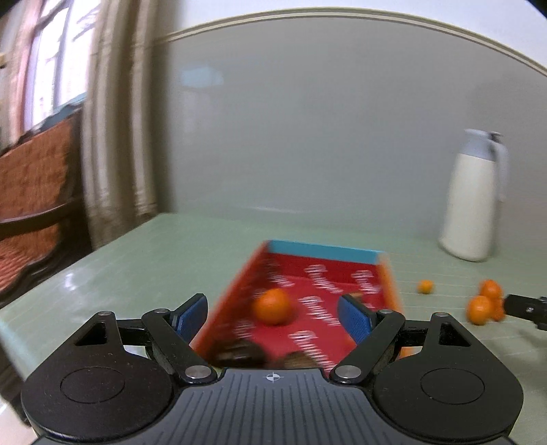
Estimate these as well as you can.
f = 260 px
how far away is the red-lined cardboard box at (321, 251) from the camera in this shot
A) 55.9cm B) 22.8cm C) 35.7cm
C) 35.7cm
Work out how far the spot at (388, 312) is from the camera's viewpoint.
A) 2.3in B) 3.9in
B) 3.9in
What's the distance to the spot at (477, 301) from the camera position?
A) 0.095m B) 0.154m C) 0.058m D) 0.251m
D) 0.251m
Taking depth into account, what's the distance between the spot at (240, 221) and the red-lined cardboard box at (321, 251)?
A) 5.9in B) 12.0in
B) 12.0in
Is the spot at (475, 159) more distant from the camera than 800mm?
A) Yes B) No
B) No
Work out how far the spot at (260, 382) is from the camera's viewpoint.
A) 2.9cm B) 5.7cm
B) 5.7cm
